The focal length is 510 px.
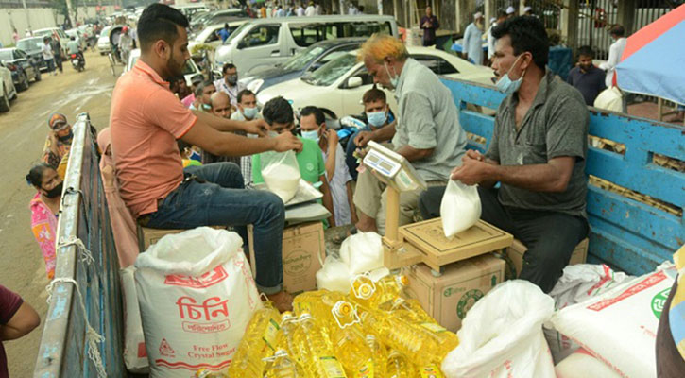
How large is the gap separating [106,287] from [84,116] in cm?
251

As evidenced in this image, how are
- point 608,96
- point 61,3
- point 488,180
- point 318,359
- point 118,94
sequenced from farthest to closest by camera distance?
point 61,3, point 608,96, point 488,180, point 118,94, point 318,359

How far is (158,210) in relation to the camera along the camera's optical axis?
2.88m

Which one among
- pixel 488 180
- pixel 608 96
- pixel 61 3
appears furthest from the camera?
pixel 61 3

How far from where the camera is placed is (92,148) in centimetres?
371

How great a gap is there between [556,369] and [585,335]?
269 millimetres

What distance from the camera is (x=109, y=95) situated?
16.8m

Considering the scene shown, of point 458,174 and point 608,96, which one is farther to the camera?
point 608,96

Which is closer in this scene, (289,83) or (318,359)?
(318,359)

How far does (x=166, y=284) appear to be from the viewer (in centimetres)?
237

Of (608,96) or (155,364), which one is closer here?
(155,364)

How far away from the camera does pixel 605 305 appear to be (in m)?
2.08

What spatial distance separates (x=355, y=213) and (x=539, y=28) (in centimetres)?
221

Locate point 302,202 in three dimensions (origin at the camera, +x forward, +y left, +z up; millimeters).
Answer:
(3428, 267, -92)

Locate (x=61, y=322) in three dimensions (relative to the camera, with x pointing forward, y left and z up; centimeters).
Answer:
(137, 75, -36)

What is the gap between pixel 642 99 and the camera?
934 centimetres

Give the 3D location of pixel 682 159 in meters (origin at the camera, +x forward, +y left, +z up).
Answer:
(2.48, -1.65, 0.14)

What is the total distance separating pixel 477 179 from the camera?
262 cm

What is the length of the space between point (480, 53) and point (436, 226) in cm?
1101

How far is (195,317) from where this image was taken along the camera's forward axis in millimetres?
2383

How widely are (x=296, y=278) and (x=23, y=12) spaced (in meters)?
51.7

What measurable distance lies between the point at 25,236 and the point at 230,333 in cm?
527

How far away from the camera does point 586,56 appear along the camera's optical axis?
7.35 m
